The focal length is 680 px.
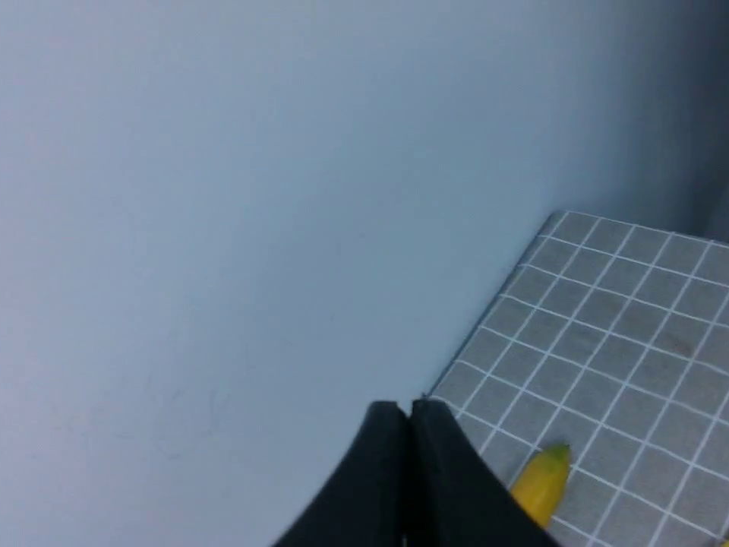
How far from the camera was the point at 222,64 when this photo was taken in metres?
0.363

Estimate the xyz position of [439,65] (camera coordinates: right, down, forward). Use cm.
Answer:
(5.5, -15.2, 50.1)

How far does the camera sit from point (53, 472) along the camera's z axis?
356 millimetres

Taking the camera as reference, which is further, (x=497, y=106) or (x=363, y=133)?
(x=497, y=106)

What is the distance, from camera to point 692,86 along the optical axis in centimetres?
94.5

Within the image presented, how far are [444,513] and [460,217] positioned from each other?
0.510m

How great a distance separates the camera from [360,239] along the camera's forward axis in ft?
1.613

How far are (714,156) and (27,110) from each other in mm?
1094

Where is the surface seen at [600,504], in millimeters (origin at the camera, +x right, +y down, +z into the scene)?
(184, 181, 528)

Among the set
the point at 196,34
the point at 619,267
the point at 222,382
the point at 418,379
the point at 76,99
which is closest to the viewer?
the point at 76,99

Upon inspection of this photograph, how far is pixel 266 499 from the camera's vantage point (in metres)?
0.481

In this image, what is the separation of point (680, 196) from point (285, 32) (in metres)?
0.834

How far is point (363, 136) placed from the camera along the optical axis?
464 mm

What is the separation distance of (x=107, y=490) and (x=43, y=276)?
0.426 feet

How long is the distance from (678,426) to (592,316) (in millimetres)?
138

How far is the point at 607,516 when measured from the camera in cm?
51.9

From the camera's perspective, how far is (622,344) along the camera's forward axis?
62.0cm

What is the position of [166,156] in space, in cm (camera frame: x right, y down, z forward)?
(-10.0, -5.9, 35.4)

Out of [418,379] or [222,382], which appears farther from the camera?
[418,379]

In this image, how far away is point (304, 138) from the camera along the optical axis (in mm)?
422

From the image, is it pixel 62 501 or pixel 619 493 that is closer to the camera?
pixel 62 501

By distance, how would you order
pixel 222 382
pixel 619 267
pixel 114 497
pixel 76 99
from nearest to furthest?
1. pixel 76 99
2. pixel 114 497
3. pixel 222 382
4. pixel 619 267

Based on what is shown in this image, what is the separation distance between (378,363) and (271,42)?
265 millimetres
